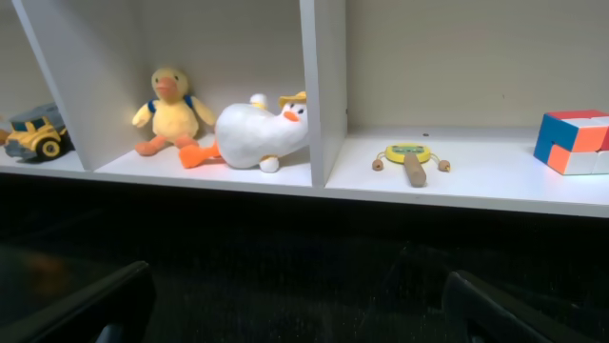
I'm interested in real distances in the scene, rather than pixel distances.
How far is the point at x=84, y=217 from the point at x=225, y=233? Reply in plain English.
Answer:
Measured in 3D, the distance from the point at x=84, y=217 to the point at x=225, y=233 is 24.1 centimetres.
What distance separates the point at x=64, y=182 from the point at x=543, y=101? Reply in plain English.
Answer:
The distance from the point at x=64, y=182 to the point at x=543, y=101 is 79.4 centimetres.
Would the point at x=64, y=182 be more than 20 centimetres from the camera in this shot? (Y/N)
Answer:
Y.
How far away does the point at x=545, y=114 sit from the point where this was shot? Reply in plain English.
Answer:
From the viewpoint of this photo, the point at x=545, y=114 is 32.3 centimetres away.
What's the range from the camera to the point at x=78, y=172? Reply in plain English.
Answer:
The point at x=78, y=172 is at a depth of 40.2 centimetres.
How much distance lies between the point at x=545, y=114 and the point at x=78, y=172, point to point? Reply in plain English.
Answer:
A string stretched from the point at x=545, y=114 to the point at x=78, y=172 would measure 55.4 centimetres.
